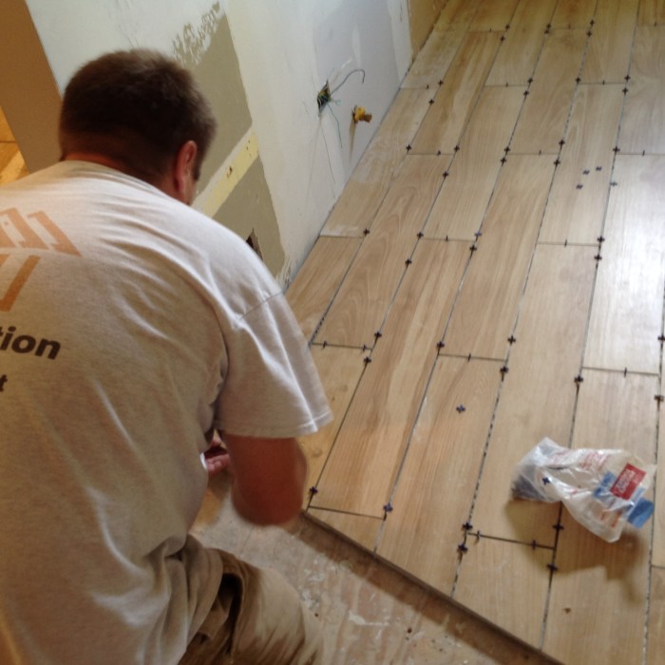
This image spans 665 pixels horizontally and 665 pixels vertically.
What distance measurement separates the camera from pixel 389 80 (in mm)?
3443

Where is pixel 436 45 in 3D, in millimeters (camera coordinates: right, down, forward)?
(568, -1570, 3850)

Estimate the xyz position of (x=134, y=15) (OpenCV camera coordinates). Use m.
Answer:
(-0.47, -0.74, 1.66)

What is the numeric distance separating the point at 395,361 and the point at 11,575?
4.98 feet

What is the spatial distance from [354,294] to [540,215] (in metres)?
0.77

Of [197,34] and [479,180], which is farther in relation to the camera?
[479,180]

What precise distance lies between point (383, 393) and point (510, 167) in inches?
50.4

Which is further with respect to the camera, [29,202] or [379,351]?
[379,351]

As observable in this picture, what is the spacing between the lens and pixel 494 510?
1.76m

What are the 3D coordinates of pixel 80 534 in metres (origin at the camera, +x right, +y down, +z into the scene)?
(-0.29, 0.23, 0.82)

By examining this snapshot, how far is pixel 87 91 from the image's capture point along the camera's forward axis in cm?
95

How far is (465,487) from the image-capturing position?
1817mm

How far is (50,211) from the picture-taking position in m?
0.84

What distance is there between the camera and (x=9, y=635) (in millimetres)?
806

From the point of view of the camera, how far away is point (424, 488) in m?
1.83

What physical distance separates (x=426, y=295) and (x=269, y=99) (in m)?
0.84

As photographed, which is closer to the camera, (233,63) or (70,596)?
(70,596)

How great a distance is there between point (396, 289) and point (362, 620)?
45.7 inches

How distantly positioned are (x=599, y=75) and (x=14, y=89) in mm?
2732

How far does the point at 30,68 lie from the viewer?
1.41 meters

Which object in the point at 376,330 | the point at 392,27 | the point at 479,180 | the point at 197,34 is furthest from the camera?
the point at 392,27

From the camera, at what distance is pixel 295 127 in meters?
2.55

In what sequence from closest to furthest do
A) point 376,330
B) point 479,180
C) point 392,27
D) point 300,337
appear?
point 300,337, point 376,330, point 479,180, point 392,27
